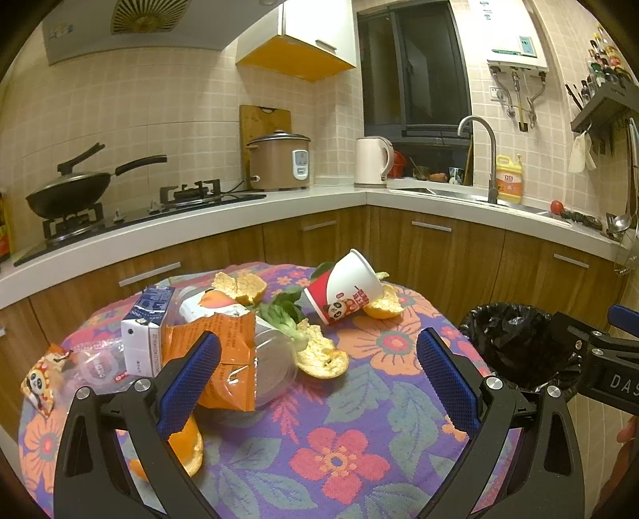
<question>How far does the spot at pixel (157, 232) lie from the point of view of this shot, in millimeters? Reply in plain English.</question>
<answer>The spot at pixel (157, 232) sits about 396 mm away.</answer>
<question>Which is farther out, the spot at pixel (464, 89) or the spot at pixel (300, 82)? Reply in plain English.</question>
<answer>The spot at pixel (300, 82), I'd say.</answer>
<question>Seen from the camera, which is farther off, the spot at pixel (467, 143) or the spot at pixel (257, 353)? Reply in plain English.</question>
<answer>The spot at pixel (467, 143) is deeper.</answer>
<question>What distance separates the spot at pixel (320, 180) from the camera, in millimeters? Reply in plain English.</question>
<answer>I'd estimate 1396 mm.</answer>
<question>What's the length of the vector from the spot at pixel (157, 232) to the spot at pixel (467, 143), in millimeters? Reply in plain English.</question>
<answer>About 1380 mm apart.</answer>
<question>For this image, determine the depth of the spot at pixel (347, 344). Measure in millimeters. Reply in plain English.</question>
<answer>About 252 mm from the camera.</answer>
